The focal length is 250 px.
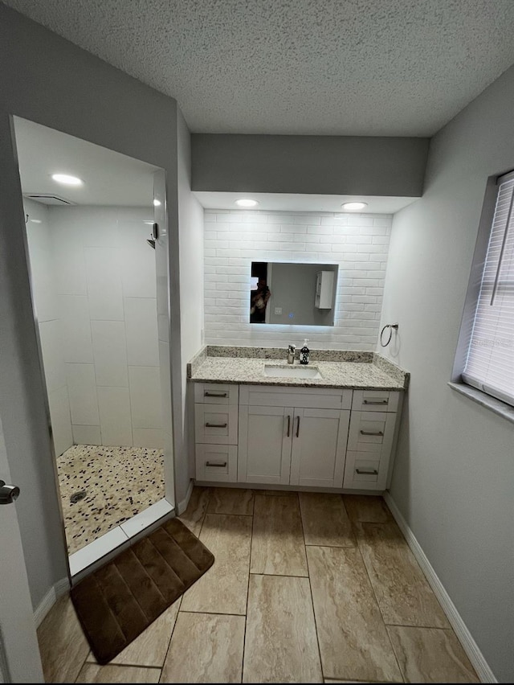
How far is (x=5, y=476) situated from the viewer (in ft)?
2.36

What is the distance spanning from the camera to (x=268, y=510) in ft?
5.93

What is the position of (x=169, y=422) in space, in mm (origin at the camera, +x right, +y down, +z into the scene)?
(-577, 529, 1644)

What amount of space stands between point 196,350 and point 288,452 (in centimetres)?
107

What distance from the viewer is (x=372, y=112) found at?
1407mm

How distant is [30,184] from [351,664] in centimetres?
299

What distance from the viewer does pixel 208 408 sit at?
6.01 ft

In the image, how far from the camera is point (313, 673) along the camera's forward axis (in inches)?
39.9

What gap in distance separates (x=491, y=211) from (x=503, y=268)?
0.29m

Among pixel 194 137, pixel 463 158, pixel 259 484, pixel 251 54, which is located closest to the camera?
pixel 251 54

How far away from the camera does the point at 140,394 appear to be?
2.31 metres

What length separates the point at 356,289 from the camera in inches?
87.0

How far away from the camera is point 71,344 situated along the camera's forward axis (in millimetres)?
2219

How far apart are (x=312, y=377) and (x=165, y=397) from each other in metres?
1.18

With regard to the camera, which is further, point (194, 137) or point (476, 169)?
point (194, 137)

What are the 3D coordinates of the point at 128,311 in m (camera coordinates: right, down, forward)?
(-1.12, -0.27, 2.17)

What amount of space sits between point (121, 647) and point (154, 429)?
1.45 m

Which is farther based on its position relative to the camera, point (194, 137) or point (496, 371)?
point (194, 137)

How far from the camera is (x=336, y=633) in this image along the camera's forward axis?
1146 mm

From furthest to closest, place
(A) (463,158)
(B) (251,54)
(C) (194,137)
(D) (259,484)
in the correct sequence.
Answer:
(D) (259,484), (C) (194,137), (A) (463,158), (B) (251,54)

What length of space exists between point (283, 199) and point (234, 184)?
0.38 m

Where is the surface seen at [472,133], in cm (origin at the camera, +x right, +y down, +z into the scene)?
(109, -106, 125)

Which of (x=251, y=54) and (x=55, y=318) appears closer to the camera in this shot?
(x=251, y=54)
